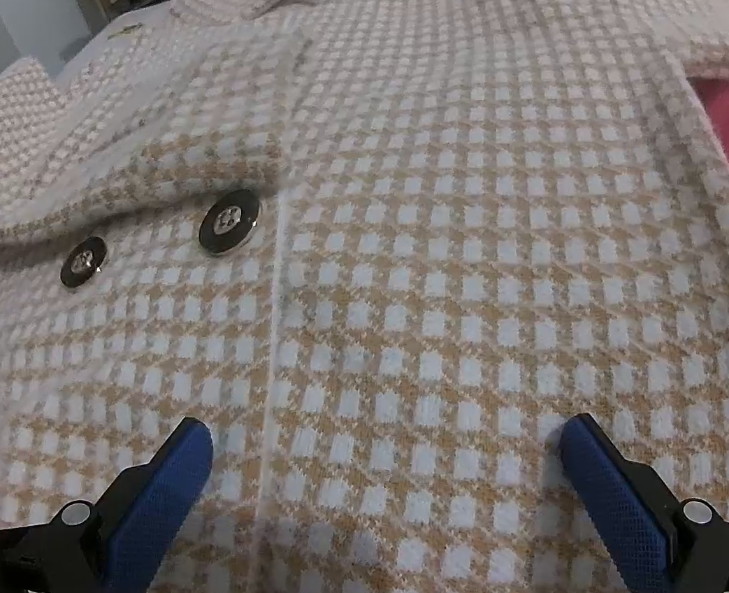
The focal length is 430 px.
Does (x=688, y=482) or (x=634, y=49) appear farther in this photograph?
(x=634, y=49)

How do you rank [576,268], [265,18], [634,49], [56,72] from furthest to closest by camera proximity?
[56,72] → [265,18] → [634,49] → [576,268]

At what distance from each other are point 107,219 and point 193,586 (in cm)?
15.7

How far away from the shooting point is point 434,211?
14.3cm

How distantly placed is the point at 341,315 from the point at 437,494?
58mm

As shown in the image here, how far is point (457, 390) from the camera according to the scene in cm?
11.1

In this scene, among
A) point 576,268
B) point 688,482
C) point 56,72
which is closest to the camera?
point 688,482

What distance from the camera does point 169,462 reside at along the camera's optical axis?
0.085 meters

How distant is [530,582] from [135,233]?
187 millimetres

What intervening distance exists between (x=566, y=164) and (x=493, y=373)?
8.0cm

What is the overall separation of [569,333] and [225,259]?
114 millimetres

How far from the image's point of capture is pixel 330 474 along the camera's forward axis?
0.102m

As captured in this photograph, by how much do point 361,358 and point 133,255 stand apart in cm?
10.5

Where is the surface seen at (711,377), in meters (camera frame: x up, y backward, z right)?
(-0.023, -0.092, 0.099)

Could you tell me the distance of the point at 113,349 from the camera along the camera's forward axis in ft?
0.422

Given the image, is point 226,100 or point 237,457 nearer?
point 237,457

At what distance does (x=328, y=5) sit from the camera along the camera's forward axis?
0.874 ft

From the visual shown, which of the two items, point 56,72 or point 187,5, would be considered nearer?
point 187,5

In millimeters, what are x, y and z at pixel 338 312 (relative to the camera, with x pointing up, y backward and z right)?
(-5, -127, -8)

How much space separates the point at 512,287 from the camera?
0.408 feet

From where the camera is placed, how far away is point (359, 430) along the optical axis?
108 millimetres

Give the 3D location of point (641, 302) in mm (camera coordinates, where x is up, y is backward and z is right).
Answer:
(-2, -108, 82)

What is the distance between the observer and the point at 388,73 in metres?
0.187
